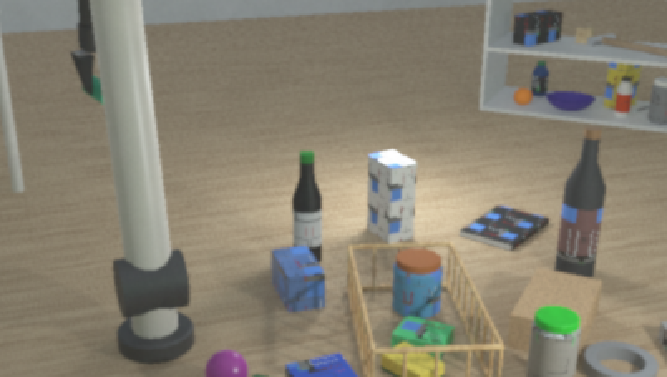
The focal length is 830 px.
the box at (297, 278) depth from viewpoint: 1.5 m.
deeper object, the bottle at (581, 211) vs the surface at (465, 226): The surface at (465, 226).
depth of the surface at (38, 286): 1.6 m.
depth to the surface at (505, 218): 1.9 m.
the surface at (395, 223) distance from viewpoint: 1.8 m.
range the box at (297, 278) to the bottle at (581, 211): 0.6 m.
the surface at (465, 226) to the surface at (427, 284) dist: 0.4 m.
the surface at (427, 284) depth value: 1.5 m.
